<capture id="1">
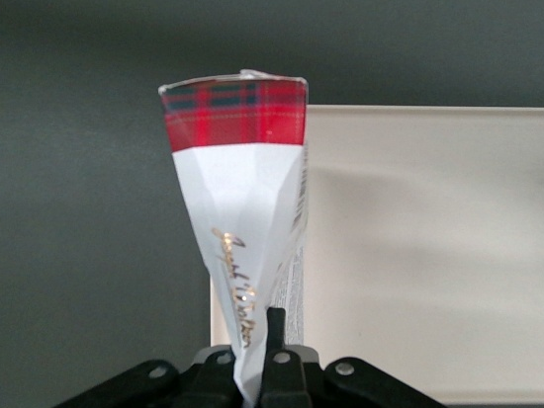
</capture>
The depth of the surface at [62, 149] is 35.4cm.
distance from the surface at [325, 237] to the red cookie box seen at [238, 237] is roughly 24.5cm
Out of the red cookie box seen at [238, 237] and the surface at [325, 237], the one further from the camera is the surface at [325, 237].
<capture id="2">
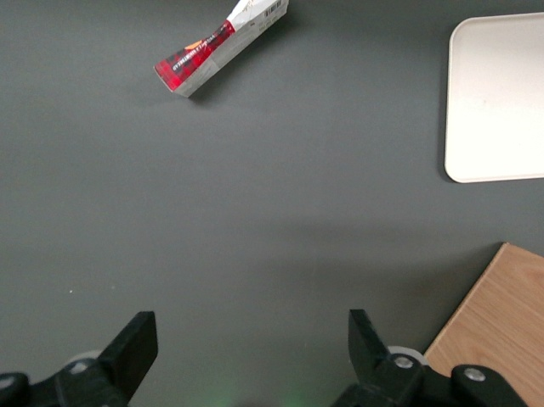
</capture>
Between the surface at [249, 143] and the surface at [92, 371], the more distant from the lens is the surface at [249, 143].
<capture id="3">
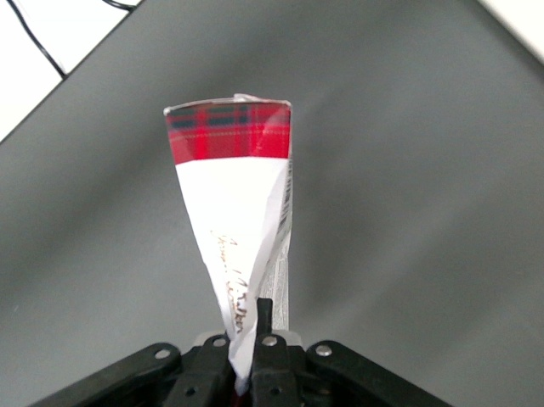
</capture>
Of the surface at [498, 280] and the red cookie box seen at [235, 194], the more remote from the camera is the surface at [498, 280].
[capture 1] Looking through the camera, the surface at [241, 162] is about 11.5cm away.
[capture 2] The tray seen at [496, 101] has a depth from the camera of 55.7cm.
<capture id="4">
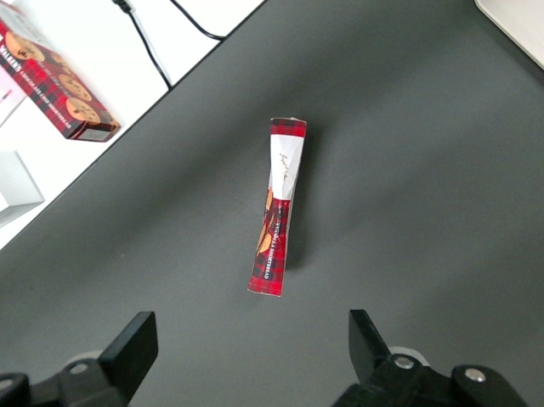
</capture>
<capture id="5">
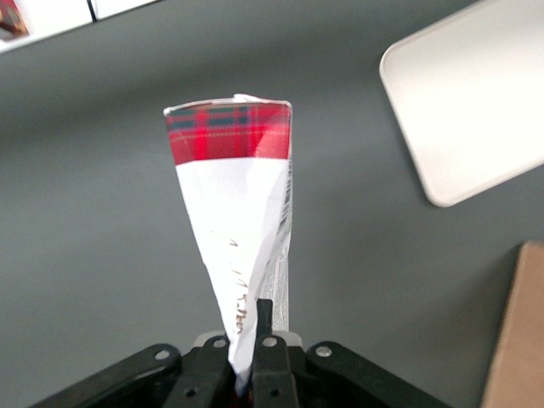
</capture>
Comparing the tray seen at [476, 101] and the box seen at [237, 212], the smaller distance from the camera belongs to the box.
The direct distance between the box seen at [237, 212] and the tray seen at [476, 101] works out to 54.2cm.
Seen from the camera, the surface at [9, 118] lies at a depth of 49.5cm.
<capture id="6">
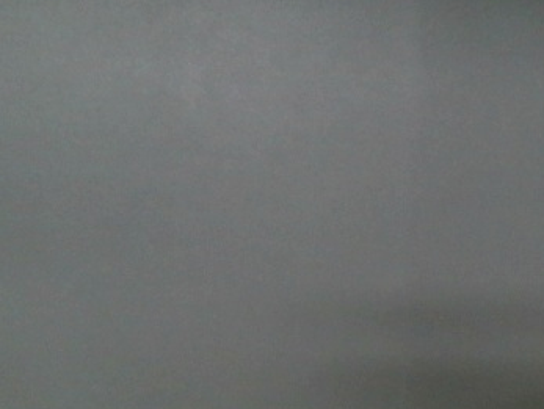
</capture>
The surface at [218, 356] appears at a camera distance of 61.6cm.
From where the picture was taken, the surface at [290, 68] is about 58.2cm away.
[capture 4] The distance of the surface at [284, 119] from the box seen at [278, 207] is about 10.0cm.
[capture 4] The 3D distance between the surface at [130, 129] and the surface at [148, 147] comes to 4.1cm.
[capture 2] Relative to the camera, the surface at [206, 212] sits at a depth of 59.7cm.
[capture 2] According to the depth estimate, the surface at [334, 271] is 62.0cm from the camera.
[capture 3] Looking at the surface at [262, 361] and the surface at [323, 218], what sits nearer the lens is the surface at [262, 361].
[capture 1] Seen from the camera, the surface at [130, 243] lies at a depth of 35.6cm.
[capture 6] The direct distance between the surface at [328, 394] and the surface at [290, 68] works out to 32.5cm.
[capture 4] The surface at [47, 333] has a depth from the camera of 56.1cm.
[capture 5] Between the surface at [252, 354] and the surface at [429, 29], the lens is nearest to the surface at [252, 354].
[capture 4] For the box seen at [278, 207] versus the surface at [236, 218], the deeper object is the surface at [236, 218].
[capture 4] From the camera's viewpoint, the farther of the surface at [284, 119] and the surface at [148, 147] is the surface at [148, 147].
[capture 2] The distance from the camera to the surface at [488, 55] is 54.1cm.
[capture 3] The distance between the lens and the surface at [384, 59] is 36.4cm.
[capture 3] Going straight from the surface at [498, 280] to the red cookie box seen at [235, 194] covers 41.6cm.
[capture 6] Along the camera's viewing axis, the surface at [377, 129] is 57.8cm out.
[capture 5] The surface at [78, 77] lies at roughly 48.9cm from the camera.
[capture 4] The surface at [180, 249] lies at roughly 51.5cm from the camera.
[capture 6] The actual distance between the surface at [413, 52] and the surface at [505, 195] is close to 16.2cm.
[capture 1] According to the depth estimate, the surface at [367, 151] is 34.5cm from the camera.
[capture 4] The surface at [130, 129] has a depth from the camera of 50.4cm.
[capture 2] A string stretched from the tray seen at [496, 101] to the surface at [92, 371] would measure 67.1cm.
